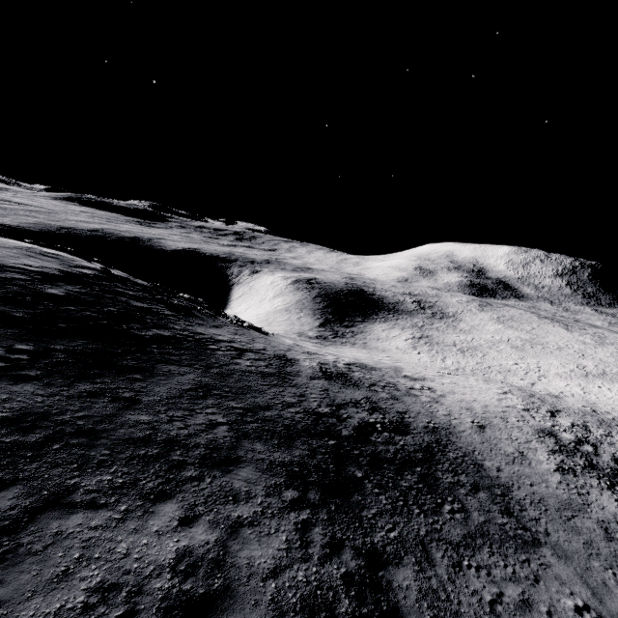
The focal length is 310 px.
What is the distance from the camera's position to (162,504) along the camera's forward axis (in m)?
7.98

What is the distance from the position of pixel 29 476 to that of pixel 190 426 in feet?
15.0

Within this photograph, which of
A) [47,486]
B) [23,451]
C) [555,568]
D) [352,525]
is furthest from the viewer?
[555,568]

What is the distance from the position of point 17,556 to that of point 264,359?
1500cm

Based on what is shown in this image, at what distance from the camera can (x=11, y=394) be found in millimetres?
9422

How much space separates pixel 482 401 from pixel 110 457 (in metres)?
27.4

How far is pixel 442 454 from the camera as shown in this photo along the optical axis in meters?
16.3

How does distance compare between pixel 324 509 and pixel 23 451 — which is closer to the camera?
pixel 23 451

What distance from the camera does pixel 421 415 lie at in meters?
20.3

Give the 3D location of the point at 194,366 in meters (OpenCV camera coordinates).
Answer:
(-5.79, 2.91, 15.64)

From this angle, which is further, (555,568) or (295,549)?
(555,568)

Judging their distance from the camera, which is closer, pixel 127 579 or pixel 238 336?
pixel 127 579

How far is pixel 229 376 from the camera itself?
16156mm

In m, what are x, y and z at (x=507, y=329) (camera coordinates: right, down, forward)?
(49.49, 5.18, 77.06)

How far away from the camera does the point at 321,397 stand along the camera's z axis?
18.1 metres

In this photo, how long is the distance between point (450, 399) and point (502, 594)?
56.1ft

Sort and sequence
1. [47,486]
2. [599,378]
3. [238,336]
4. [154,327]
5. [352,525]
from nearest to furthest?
1. [47,486]
2. [352,525]
3. [154,327]
4. [238,336]
5. [599,378]

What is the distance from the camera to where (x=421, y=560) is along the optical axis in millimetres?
9391

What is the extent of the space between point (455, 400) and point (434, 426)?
23.6ft

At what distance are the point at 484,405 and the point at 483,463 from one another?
1020 cm

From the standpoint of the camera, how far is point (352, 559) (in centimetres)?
856

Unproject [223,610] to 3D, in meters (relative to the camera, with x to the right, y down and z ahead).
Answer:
(-1.72, 6.09, 6.23)

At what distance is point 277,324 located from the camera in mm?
63219
